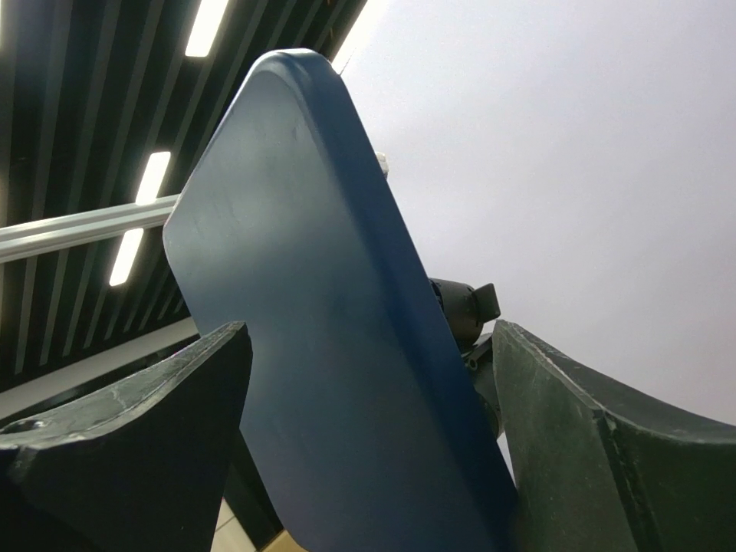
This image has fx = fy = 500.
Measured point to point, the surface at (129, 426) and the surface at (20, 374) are 168.5 inches apart.
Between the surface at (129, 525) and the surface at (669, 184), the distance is 23.7 inches.
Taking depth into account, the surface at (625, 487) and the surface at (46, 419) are 3.4 inches apart.
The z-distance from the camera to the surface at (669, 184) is 20.9 inches.
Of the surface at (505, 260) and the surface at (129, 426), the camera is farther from the surface at (505, 260).
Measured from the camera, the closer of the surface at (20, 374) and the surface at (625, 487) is the surface at (625, 487).
